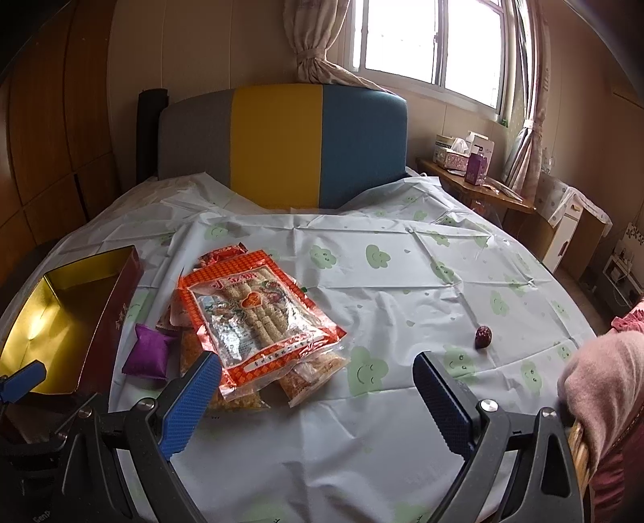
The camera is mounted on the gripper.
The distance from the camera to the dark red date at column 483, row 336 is 27 centimetres.
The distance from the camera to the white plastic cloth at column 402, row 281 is 38 centimetres.
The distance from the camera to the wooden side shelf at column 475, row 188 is 83 centimetres.
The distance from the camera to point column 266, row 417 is 20 centimetres.
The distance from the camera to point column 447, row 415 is 7 centimetres.
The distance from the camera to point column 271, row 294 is 29 centimetres.
